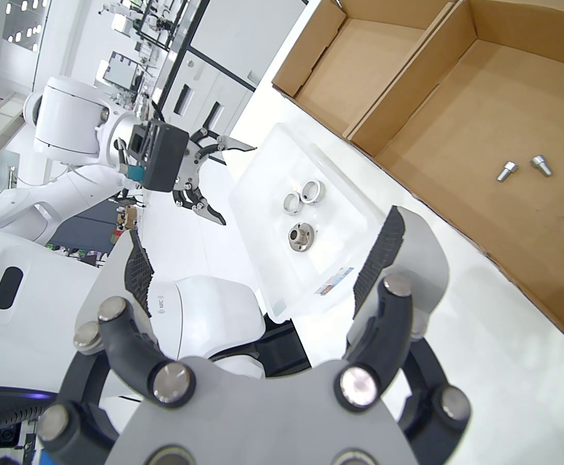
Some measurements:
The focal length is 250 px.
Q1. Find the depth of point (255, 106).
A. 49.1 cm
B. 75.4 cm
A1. B. 75.4 cm

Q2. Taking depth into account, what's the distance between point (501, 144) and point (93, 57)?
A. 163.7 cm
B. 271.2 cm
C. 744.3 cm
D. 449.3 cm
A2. C. 744.3 cm

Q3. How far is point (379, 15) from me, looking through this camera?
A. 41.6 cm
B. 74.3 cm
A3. A. 41.6 cm

